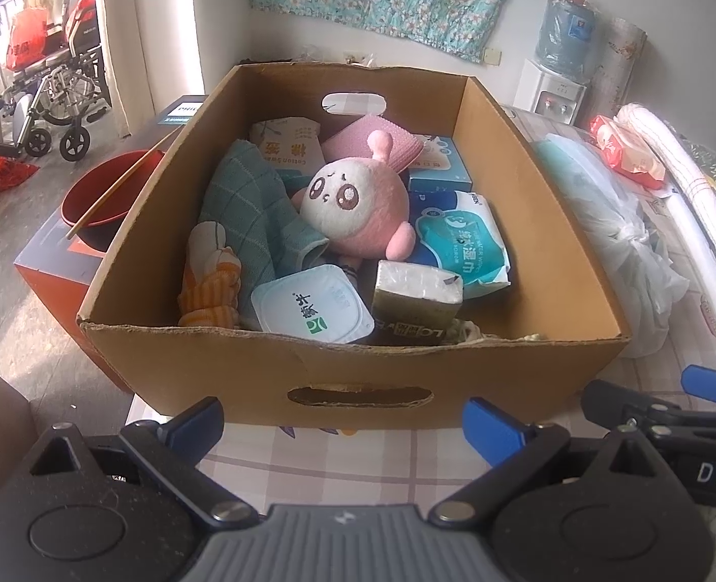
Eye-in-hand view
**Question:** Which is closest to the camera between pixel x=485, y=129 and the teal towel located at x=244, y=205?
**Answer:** the teal towel located at x=244, y=205

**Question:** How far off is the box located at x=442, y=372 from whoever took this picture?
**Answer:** 18.1cm

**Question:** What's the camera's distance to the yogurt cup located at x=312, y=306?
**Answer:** 23.4cm

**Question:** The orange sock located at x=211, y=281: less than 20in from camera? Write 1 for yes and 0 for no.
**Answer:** 1

